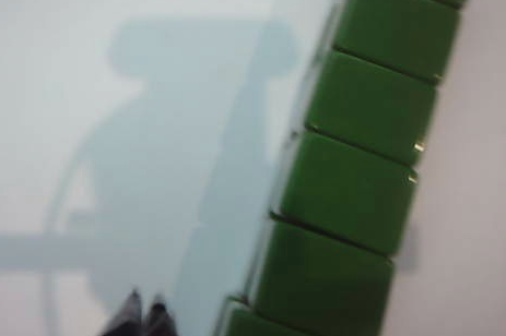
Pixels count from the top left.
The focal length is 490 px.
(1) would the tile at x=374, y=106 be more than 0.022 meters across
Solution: Yes
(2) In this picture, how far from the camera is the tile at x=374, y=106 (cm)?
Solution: 18.6
